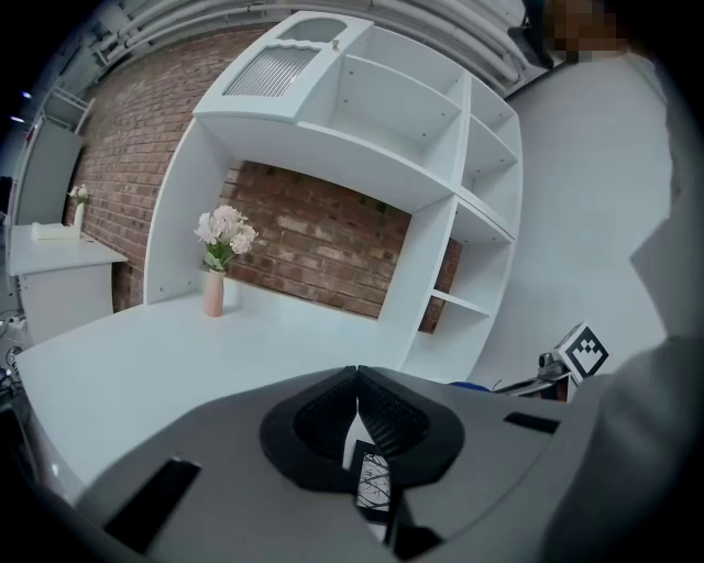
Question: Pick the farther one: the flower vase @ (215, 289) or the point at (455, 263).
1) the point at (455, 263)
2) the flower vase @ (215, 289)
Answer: 1) the point at (455, 263)

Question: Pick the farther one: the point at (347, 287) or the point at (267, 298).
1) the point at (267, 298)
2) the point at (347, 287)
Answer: 2) the point at (347, 287)

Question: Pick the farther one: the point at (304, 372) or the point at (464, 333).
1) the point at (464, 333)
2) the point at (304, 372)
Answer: 1) the point at (464, 333)

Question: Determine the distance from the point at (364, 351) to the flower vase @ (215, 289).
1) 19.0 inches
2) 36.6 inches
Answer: 1) 19.0 inches

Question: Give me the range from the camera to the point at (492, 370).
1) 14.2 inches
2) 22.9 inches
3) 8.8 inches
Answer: 2) 22.9 inches

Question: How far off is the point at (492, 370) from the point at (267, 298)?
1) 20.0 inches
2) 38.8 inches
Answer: 2) 38.8 inches

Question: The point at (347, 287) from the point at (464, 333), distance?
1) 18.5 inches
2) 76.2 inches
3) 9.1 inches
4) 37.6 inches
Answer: 1) 18.5 inches

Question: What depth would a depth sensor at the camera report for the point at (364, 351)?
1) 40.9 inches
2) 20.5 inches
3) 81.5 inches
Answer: 2) 20.5 inches

